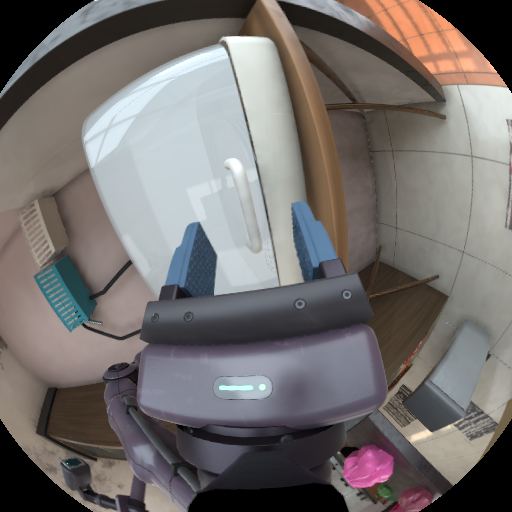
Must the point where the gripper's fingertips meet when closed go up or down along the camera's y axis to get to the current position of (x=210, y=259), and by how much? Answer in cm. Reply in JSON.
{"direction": "down", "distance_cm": 2.0}

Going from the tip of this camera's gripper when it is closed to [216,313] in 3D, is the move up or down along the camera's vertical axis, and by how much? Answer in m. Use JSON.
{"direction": "down", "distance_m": 0.039}

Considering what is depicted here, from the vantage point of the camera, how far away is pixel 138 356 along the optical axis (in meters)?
0.282

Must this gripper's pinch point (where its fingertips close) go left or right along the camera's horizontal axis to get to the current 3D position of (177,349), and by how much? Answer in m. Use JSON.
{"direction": "left", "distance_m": 0.025}

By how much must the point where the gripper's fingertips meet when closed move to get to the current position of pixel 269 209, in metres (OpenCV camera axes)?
(0.017, -0.027, 0.042)

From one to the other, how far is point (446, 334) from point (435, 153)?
0.934m

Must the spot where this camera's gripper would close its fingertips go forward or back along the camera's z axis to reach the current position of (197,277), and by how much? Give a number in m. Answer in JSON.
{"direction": "back", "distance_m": 0.027}

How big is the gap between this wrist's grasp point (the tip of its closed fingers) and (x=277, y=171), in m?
0.071

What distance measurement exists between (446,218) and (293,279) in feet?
2.768

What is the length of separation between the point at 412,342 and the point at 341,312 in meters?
0.785

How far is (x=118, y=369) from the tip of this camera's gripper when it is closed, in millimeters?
285

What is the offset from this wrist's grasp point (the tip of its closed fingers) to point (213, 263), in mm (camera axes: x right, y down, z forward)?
(-27, 23, 5)

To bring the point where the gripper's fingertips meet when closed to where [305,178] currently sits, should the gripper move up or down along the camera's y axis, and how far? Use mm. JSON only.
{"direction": "up", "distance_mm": 63}

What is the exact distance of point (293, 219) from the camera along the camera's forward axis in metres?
0.114

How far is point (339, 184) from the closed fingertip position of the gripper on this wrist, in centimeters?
9.9

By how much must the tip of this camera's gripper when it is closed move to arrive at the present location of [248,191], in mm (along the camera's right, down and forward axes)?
(-1, -32, 3)

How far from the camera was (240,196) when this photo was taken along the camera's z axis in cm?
13.5

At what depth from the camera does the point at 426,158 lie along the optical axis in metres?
0.457

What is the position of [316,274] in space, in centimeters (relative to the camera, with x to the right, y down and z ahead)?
(2.9, 0.9, 8.3)

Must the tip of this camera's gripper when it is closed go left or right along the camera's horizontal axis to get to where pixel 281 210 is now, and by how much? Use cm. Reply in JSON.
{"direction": "right", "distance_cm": 3.0}
